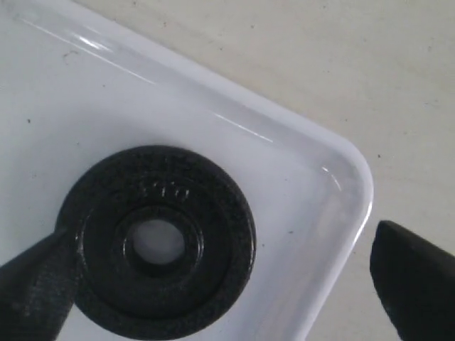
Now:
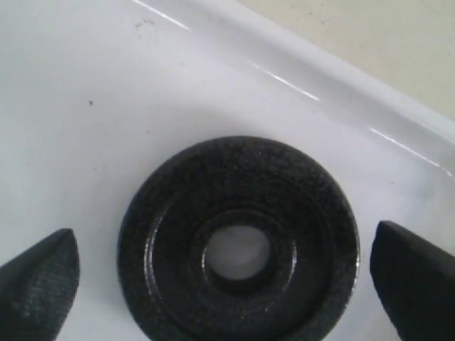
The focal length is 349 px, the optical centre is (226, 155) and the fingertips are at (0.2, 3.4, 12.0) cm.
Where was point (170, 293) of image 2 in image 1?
[97, 275]
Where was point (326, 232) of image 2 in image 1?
[225, 222]
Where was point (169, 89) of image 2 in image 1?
[95, 108]
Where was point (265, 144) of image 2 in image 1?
[170, 152]
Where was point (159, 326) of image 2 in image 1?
[91, 303]
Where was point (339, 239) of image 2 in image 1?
[234, 227]
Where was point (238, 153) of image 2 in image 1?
[148, 161]
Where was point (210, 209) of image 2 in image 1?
[128, 207]
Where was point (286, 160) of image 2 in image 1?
[188, 165]
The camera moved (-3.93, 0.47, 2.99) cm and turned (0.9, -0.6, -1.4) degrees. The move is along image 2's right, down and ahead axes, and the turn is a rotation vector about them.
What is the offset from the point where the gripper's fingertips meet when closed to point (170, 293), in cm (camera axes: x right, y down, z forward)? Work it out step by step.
In image 1: (97, 275)
Lens distortion: small
With the camera's turn undone = (97, 275) rotated by (-0.9, 0.6, 1.4) degrees = (97, 278)
Shift in x = 97 - 170 = -73 px
Pixels from centre = 97 - 226 = -129 px
Depth = (focal length * move right - pixels from centre * move ahead) / shift = (349 * (-3.93) - (-129) * 2.99) / (-73) = (-1371.57 - (-385.71)) / (-73) = -985.86 / (-73) = 13.5 cm
Right of the camera = (x - centre x) * depth / focal length = (170 - 226) * 13.5 / 349 = -2.2 cm
Down from the camera = (y - centre y) * depth / focal length = (293 - 155) * 13.5 / 349 = 5.3 cm
From the fingertips = (right, down, depth) - fingertips = (-2.2, 5.3, 13.5) - (0.2, 3.4, 12.0) = (-2.4, 1.9, 1.5) cm
Is that point where the fingertips would close? no
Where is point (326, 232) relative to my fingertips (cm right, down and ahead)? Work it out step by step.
In image 1: (225, 222)
Lens distortion: small
With the camera's turn undone = (225, 222) rotated by (-0.9, 0.6, 1.4) degrees = (227, 228)
Shift in x = 227 - 326 = -99 px
Pixels from centre = 227 - 226 = 1 px
Depth = (focal length * move right - pixels from centre * move ahead) / shift = (349 * (-3.93) - 1 * 2.99) / (-99) = (-1371.57 - 2.99) / (-99) = -1374.56 / (-99) = 13.9 cm
Right of the camera = (x - centre x) * depth / focal length = (326 - 226) * 13.9 / 349 = 4.0 cm
Down from the camera = (y - centre y) * depth / focal length = (232 - 155) * 13.9 / 349 = 3.1 cm
From the fingertips = (right, down, depth) - fingertips = (4.0, 3.1, 13.9) - (0.2, 3.4, 12.0) = (3.8, -0.3, 1.9) cm
Is that point where the fingertips would close? no
